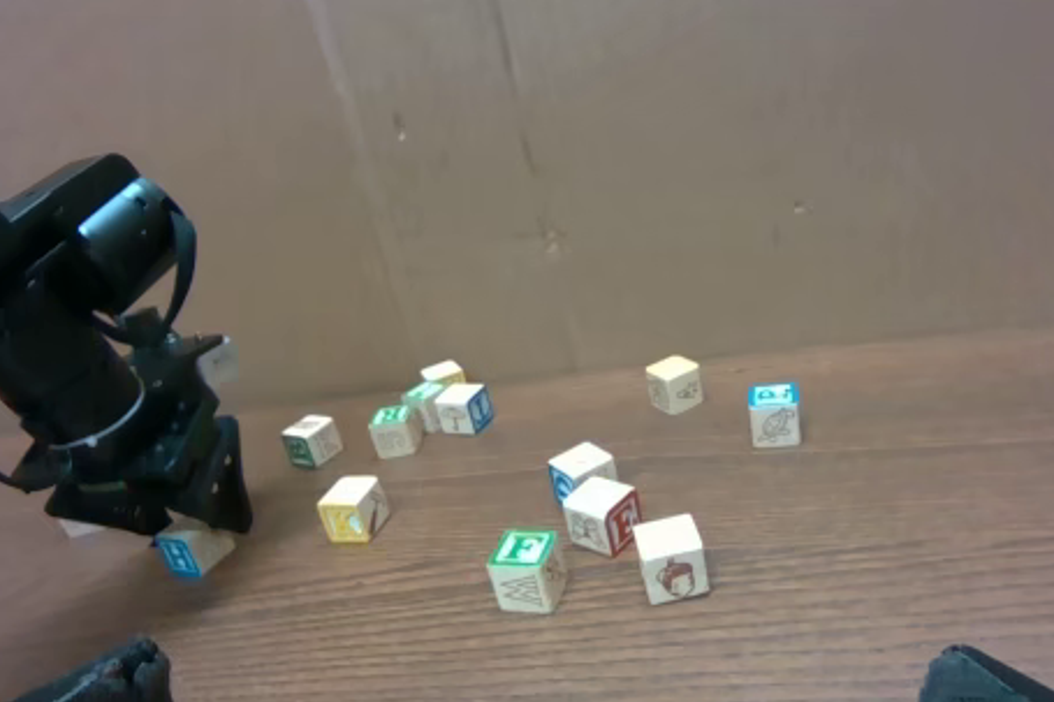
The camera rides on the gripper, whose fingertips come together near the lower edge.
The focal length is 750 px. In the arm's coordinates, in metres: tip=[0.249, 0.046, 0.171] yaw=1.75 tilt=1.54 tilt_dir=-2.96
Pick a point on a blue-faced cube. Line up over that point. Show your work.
Blue-faced cube: pixel (770, 397)
Going straight down, the gripper lands: below the image
Gap right in the image ~ 0.100 m
Gap up in the image ~ 0.363 m
Image right, in the arm's axes = (cos(yaw), sin(yaw)) = (cos(1.75), sin(1.75)) = (-0.178, 0.984)
Image up, in the arm's axes = (-sin(yaw), cos(yaw)) = (-0.984, -0.178)
Move = gap right * image right + gap up * image up = 0.100 * (-0.178, 0.984) + 0.363 * (-0.984, -0.178) = (-0.375, 0.034) m
Target = tip + move = (0.249, 0.046) + (-0.375, 0.034) = (-0.126, 0.080) m
Length of the move = sqrt((-0.375)**2 + 0.034**2) = 0.377 m
Lined up before moving (within 0.02 m)? 0.377 >= 0.02, so no
